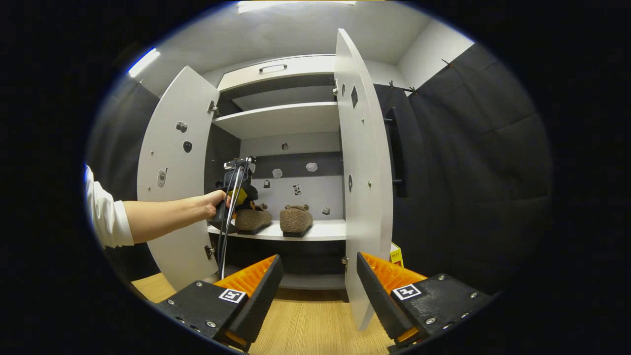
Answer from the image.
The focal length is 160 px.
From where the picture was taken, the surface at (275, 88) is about 54.9 cm away.
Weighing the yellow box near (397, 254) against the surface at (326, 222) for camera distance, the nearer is the yellow box near (397, 254).
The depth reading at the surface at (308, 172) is 73.4 cm.
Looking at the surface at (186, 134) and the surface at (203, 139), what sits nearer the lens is the surface at (186, 134).
